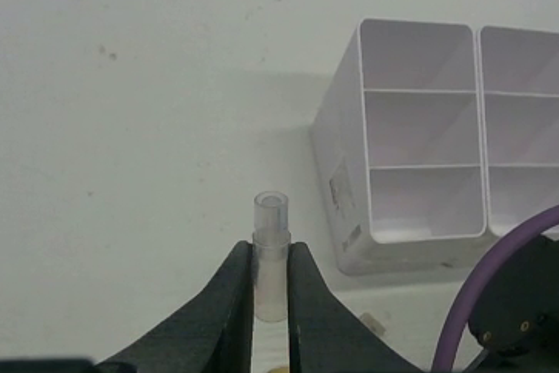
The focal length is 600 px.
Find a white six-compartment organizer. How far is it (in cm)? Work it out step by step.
Pixel: (445, 133)
Edges: (439, 23), (453, 266)
Span in the image = sqrt((453 - 439)**2 + (266 - 23)**2) = 243 px
True span ~ 19.0 cm
Distance = focal length * true span / span in the image = 600 * 19.0 / 243 = 46.9 cm
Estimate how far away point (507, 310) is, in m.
0.254
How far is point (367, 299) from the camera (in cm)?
46.9
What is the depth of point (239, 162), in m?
0.496
